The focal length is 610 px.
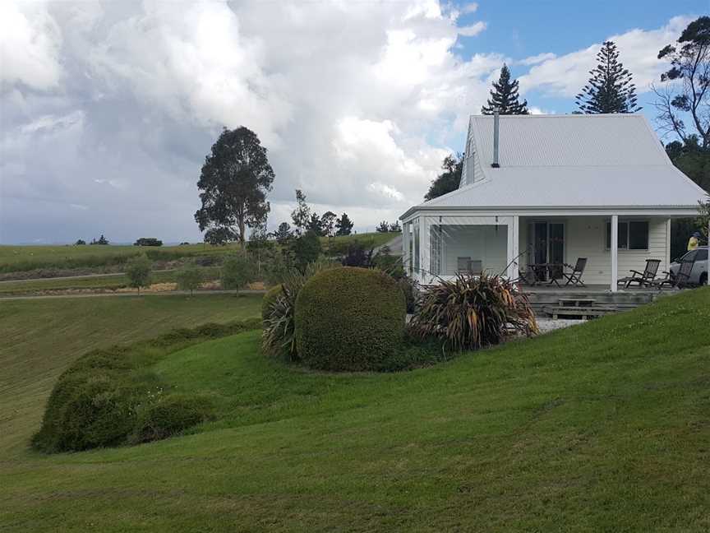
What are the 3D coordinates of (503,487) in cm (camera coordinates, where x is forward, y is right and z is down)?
(436, 106, 158)

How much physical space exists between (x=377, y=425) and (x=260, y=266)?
29.6m

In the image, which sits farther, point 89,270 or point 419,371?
point 89,270

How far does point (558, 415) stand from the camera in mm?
5891

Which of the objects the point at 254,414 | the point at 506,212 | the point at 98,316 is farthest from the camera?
the point at 98,316

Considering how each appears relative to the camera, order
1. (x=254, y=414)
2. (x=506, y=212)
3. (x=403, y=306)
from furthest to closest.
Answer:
1. (x=506, y=212)
2. (x=403, y=306)
3. (x=254, y=414)

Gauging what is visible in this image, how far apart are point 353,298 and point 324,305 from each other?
21.0 inches

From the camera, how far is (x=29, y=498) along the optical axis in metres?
5.89

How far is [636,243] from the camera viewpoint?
18.1 metres

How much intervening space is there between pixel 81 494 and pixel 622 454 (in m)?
4.76

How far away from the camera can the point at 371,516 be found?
4219 mm

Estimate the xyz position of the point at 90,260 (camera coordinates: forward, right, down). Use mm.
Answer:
(52250, -22656, -529)

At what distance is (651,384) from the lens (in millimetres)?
6500

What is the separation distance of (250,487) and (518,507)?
2282 mm

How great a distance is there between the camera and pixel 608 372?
7.61m

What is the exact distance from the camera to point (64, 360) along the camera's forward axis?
2020cm

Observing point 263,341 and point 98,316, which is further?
point 98,316

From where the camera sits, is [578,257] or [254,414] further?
[578,257]

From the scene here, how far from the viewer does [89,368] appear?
40.3 ft

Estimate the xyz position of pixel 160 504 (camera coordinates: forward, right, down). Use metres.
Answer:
(5.03, -1.60, 1.96)

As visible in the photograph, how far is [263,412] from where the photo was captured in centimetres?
902

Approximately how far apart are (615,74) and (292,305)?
164 feet

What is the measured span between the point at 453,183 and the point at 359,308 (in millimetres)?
39004
